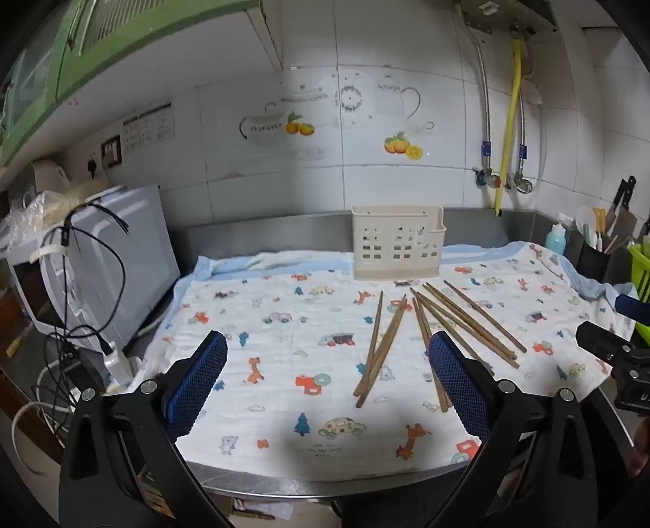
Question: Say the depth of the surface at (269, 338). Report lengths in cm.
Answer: approx. 38 cm

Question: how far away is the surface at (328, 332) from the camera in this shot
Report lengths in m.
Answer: approx. 0.38 m

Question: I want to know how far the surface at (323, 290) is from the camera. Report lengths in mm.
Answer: approx. 493 mm

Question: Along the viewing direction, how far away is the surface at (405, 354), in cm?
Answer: approx. 33 cm

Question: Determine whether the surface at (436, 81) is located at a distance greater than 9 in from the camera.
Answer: yep

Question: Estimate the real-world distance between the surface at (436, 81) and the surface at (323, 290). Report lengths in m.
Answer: approx. 0.58 m

